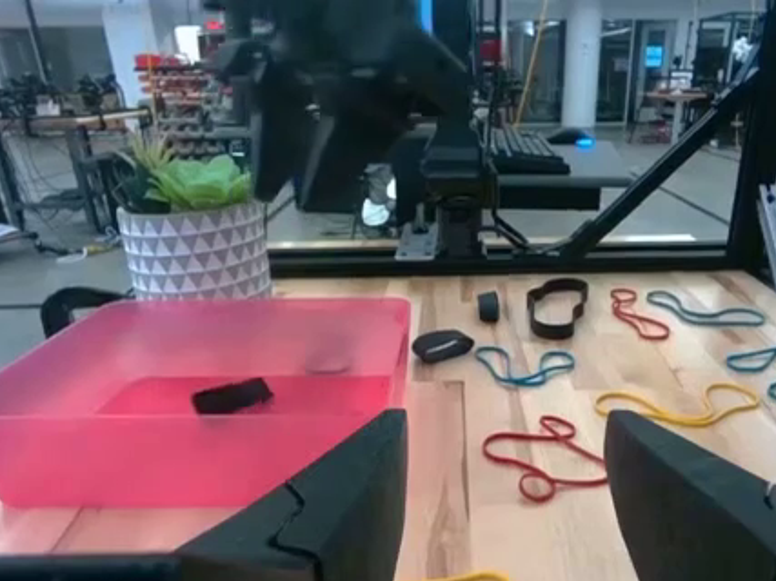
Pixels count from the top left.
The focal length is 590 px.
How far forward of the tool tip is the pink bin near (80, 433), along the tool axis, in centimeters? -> 18.4 cm from the fingertips.
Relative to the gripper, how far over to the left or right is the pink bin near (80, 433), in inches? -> Probably 8.5 in to the left.
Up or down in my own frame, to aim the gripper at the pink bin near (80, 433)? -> Shift down.
